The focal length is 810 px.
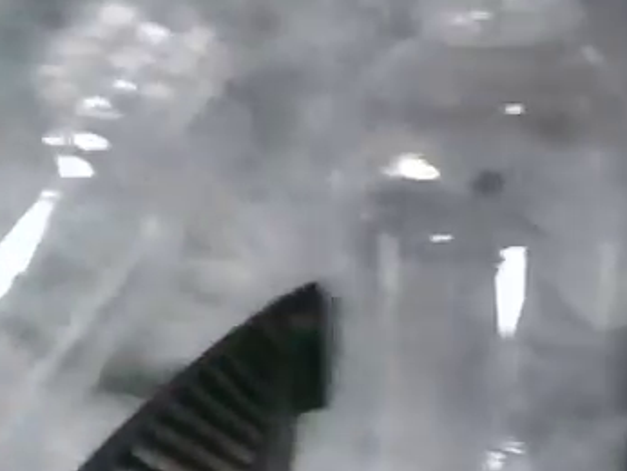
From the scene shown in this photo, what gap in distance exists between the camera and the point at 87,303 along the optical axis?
14.7 centimetres

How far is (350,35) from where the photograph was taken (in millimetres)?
119

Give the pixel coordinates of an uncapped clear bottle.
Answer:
(482, 144)

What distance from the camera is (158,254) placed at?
14.1 cm

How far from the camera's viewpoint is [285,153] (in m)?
0.129

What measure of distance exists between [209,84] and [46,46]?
2.5cm

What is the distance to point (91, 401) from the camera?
0.154 metres

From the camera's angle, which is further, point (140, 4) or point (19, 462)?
point (19, 462)

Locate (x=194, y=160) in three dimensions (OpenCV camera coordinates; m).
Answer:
(-0.018, -0.012, 0.132)

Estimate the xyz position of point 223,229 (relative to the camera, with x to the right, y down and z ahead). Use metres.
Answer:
(-0.014, -0.001, 0.136)

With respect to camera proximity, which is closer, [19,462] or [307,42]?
[307,42]

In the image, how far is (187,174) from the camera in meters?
0.133

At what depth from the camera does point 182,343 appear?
14.7 cm

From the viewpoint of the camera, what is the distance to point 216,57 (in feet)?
0.406

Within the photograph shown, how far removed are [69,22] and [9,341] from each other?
0.190 feet

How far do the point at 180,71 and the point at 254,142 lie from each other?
0.015 metres

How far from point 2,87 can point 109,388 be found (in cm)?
5.5
